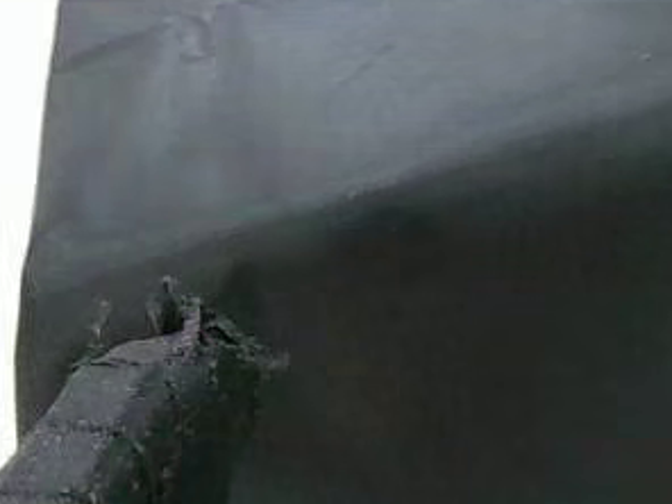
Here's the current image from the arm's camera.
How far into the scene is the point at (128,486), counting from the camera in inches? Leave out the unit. 2.8
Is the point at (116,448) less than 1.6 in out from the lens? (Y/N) N
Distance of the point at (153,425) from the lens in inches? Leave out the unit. 3.0
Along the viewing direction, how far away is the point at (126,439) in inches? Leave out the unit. 2.9
